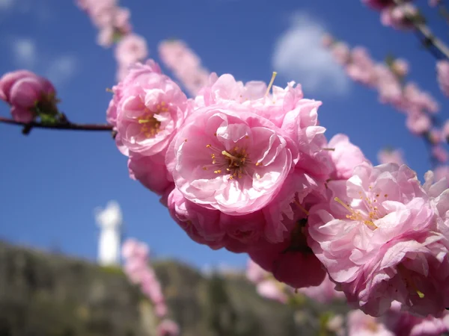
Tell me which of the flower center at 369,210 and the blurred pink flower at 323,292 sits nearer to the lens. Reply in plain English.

The flower center is nearer.

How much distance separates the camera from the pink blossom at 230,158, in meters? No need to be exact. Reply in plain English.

Maybe 0.17 m.

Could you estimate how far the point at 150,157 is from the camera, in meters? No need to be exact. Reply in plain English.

It's roughly 0.17 m from the lens.

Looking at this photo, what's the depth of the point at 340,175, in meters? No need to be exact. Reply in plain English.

Its depth is about 0.17 m.

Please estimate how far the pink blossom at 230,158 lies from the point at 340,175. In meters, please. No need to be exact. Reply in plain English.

The distance is about 0.03 m.

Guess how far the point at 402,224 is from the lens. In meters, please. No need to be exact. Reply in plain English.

Approximately 0.16 m.

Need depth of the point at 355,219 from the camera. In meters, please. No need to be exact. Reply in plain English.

0.17 m or so.

